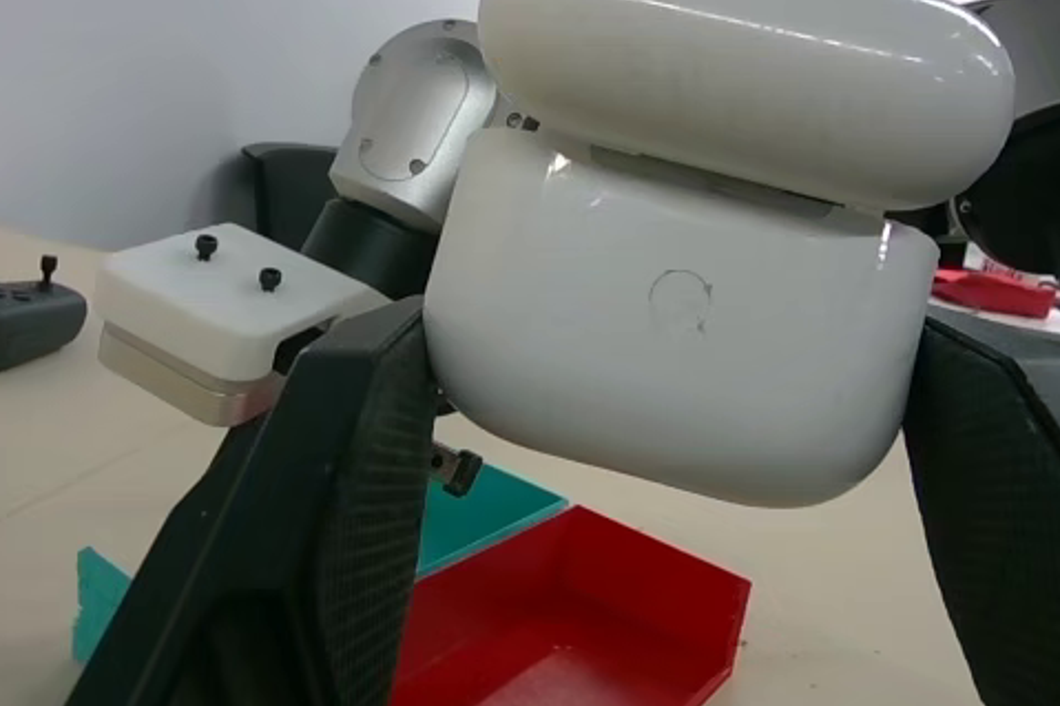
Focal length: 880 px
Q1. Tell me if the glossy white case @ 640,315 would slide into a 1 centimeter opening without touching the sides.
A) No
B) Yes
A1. A)

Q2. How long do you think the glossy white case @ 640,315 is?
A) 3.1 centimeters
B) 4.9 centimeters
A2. B)

